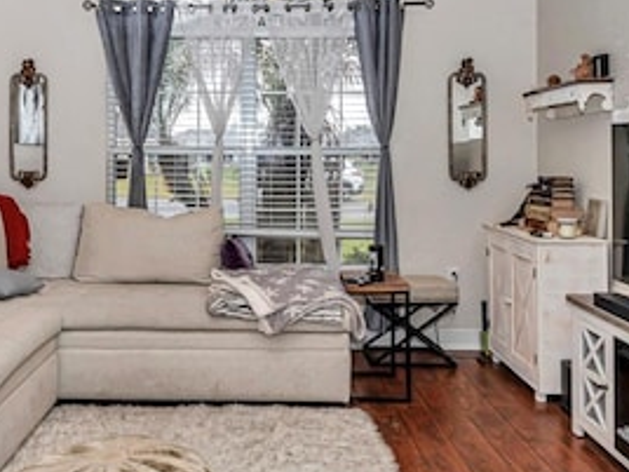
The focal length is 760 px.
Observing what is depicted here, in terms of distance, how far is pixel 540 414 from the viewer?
391 cm

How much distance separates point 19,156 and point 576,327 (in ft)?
11.3

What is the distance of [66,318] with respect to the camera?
3.75m

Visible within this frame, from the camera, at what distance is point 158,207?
5.01 meters

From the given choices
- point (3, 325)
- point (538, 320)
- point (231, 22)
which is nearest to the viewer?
point (3, 325)

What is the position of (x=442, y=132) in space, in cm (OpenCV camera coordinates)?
(83, -69, 501)

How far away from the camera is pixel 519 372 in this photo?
4.37 metres

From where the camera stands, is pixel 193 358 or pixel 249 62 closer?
pixel 193 358

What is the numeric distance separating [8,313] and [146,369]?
0.72 m

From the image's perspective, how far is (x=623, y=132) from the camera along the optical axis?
3413 mm

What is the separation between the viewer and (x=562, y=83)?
14.1ft

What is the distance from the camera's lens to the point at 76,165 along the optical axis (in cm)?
488

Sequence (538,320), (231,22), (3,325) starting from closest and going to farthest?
(3,325) < (538,320) < (231,22)

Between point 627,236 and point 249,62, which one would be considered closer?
point 627,236

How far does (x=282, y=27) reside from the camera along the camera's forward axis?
4.85 metres

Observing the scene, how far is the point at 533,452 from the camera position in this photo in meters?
3.44

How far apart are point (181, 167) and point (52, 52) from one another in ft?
3.75

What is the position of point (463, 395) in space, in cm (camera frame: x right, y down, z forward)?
(76, 81, 417)

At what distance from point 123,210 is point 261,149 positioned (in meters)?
1.09

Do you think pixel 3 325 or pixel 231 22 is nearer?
pixel 3 325

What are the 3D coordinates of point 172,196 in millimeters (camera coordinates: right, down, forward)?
(-960, -274, 5017)

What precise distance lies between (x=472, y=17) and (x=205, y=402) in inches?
116

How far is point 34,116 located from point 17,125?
121mm
